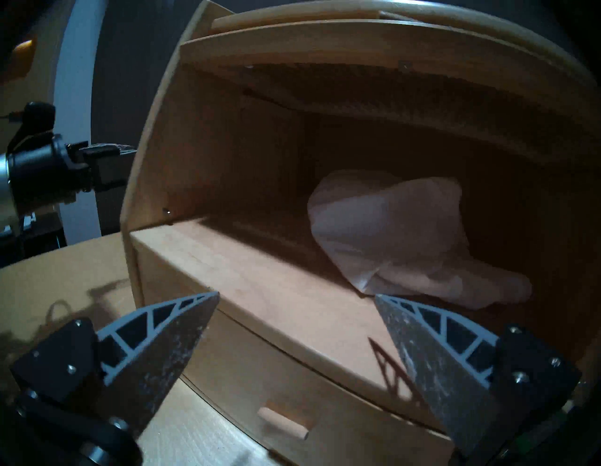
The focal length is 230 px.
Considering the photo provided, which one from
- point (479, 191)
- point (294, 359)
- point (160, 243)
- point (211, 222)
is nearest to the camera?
point (294, 359)

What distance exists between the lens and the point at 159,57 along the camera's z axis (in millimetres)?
1574

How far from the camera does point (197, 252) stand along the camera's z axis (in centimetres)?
19.2

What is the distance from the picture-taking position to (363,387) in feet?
0.354

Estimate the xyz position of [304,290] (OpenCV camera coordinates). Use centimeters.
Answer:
(0.6, 4.4, 16.7)

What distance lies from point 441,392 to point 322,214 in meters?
0.172

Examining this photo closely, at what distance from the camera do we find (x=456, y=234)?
0.216m

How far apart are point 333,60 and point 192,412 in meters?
0.340

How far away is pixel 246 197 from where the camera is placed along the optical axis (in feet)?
1.079

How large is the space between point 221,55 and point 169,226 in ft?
0.544

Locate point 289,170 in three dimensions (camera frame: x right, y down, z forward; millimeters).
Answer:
(-13, -107, 400)

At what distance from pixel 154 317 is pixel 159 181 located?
18.1cm

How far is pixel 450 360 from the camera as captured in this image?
0.193ft

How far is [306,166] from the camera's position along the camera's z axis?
0.442 metres

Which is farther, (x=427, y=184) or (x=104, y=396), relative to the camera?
(x=427, y=184)

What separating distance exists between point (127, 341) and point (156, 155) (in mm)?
190

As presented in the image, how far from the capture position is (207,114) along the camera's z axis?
23.2 cm

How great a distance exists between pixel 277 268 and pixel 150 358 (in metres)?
0.130

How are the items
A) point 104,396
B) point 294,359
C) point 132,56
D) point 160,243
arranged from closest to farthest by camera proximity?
point 104,396, point 294,359, point 160,243, point 132,56

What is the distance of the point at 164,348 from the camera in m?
0.069

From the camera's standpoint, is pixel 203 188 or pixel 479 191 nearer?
pixel 203 188

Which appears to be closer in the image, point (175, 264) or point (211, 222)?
point (175, 264)

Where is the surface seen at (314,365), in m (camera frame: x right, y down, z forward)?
(0.010, 0.074, 0.120)
